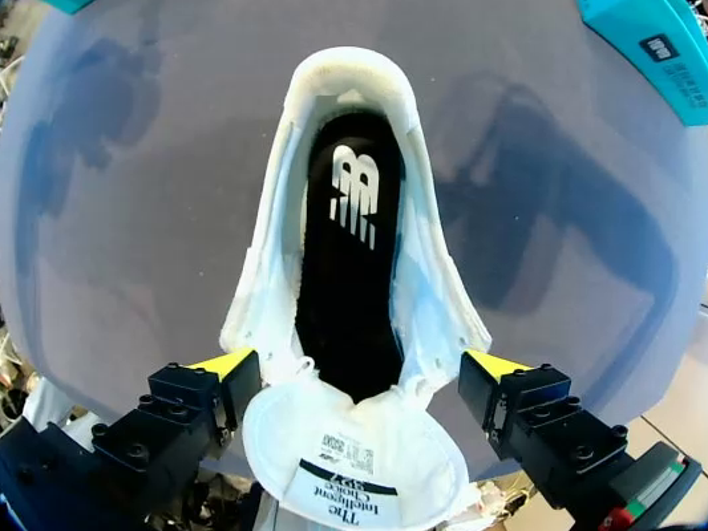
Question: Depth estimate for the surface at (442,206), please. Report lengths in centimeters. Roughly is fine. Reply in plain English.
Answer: I'd say 20 centimetres.

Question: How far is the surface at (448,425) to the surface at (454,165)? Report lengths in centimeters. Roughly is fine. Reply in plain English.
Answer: Looks like 26 centimetres.

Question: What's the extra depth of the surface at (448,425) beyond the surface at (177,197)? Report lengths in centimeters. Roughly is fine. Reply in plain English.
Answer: It's 6 centimetres farther away.

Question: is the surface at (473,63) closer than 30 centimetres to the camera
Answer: Yep.

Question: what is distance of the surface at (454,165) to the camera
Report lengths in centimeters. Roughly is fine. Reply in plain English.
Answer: That's 19 centimetres.

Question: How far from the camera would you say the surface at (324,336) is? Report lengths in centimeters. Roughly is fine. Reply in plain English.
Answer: The camera is 17 centimetres from the surface at (324,336).

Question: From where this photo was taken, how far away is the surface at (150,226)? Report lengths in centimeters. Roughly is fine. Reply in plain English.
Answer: Approximately 19 centimetres.

